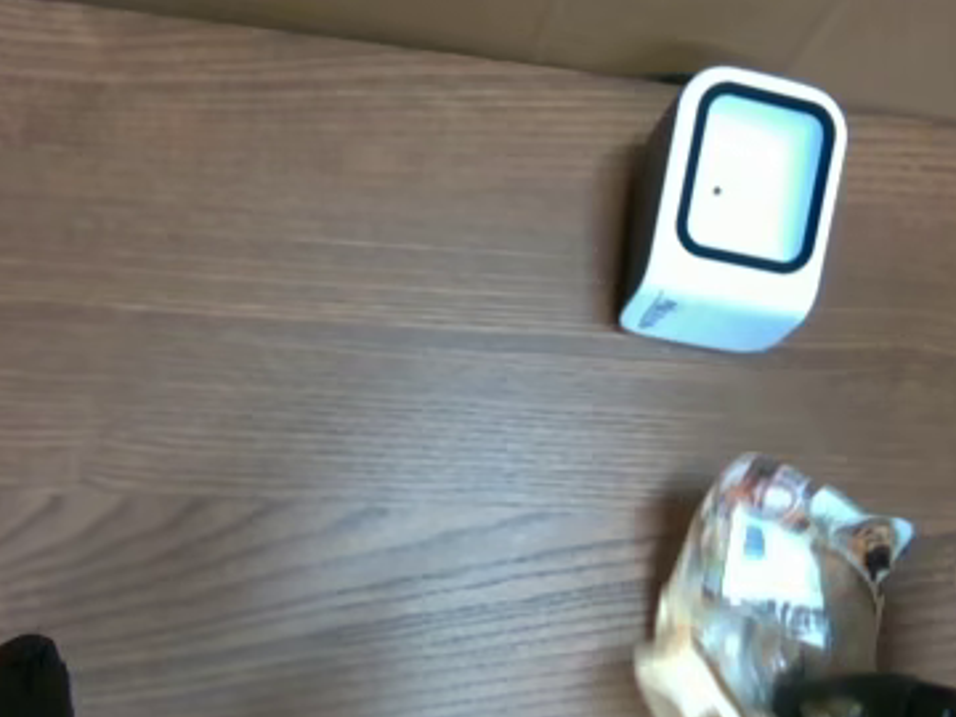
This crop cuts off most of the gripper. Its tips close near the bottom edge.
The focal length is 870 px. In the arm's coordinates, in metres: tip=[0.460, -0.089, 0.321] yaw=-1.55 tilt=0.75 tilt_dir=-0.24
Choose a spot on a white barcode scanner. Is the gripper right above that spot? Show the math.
White barcode scanner: pixel (739, 168)
Spot straight below the gripper: (343, 632)
Error right in the image ≈ 0.172 m
Error up in the image ≈ 0.216 m
Image right, in the arm's axes = (cos(yaw), sin(yaw)) = (cos(-1.55), sin(-1.55)) = (0.021, -1.000)
Image up, in the arm's axes = (-sin(yaw), cos(yaw)) = (1.000, 0.021)
Move = error right × image right + error up × image up = 0.172 × (0.021, -1.000) + 0.216 × (1.000, 0.021) = (0.220, -0.167) m
Goal = tip + move = (0.460, -0.089) + (0.220, -0.167) = (0.680, -0.256) m
Distance to move = √(0.220² + (-0.167)²) = 0.276 m
Lined up (within 0.02 m)? 0.276 ≥ 0.02, so no
